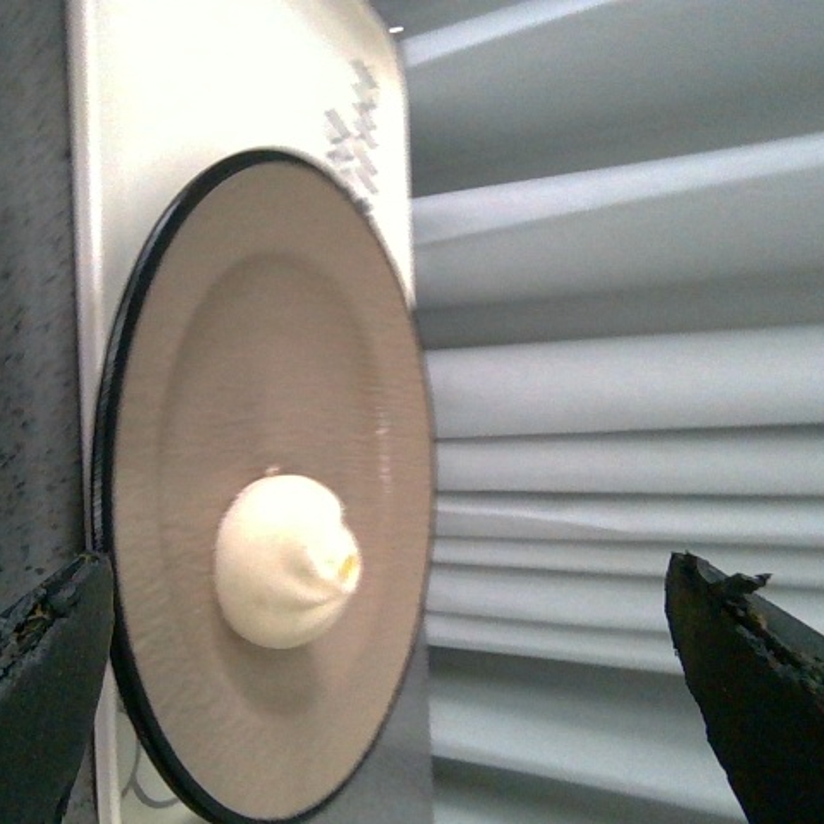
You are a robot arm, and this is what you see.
(1) Name the horizontal side of the gripper, as seen in the picture, where the bun at pixel (282, 562) is.
[a] right
[b] left
Solution: b
(2) To reach the bun at pixel (282, 562) in this image, which way should the tray at pixel (218, 103) go vertically?
[a] up
[b] down
Solution: b
(3) The plate at pixel (272, 363) remains still. In the picture, must the tray at pixel (218, 103) travel down or up to get to it?
[a] up
[b] down
Solution: b
(4) I need the tray at pixel (218, 103) lined up with the gripper without moving the gripper. Should I move it left or right, as it appears in the image?
[a] left
[b] right
Solution: b
(5) Assuming the plate at pixel (272, 363) does not move, does the gripper need to slide leftward to line up with it?
[a] No
[b] Yes
Solution: b
(6) Would a 3 inches forward shift leave the gripper's fingertips short of the plate at pixel (272, 363)?
[a] No
[b] Yes
Solution: b
